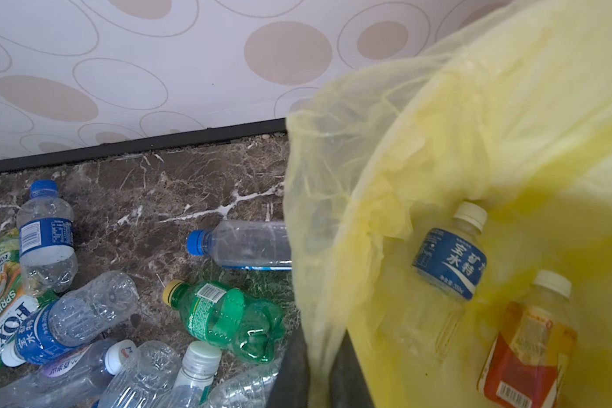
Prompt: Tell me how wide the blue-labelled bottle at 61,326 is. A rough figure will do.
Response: 6 cm

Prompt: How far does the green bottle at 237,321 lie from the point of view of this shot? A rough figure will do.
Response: 32 cm

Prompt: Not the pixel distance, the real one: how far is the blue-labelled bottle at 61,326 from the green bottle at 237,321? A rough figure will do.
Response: 22 cm

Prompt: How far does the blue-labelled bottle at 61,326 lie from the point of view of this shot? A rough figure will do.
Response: 35 cm

